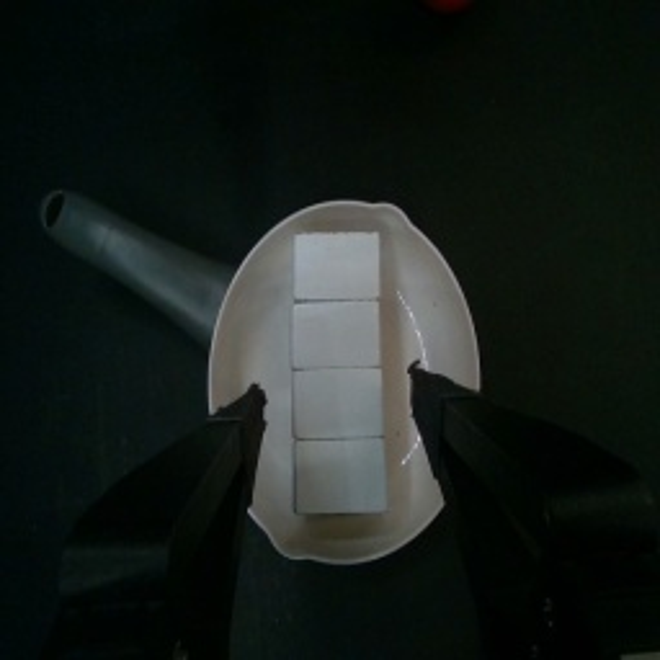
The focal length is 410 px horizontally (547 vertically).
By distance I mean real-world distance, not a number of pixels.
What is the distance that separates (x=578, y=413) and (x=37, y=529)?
0.281 meters

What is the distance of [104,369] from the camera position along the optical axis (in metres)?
0.215

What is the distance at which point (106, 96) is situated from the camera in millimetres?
234

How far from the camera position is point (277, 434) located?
0.197m

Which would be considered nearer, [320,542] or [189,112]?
[320,542]

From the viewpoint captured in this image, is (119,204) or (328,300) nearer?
(328,300)

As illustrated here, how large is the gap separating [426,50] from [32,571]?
0.298 meters

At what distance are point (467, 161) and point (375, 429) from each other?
0.424ft

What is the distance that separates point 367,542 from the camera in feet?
0.565

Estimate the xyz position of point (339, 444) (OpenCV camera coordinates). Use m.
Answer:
(0.003, 0.033, 0.161)

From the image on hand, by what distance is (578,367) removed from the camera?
20.6 centimetres

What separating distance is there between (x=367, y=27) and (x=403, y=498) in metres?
0.196

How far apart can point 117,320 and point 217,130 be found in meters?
0.097

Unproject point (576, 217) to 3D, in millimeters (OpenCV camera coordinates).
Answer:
(131, -46, 215)

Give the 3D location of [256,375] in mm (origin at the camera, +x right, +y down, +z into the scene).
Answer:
(-37, 15, 198)

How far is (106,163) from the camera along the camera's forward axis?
9.02 inches

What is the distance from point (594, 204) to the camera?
0.215m

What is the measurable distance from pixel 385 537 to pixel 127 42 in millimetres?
251

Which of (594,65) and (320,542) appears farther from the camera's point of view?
(594,65)

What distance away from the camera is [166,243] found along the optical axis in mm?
193

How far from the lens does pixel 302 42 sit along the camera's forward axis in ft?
0.764
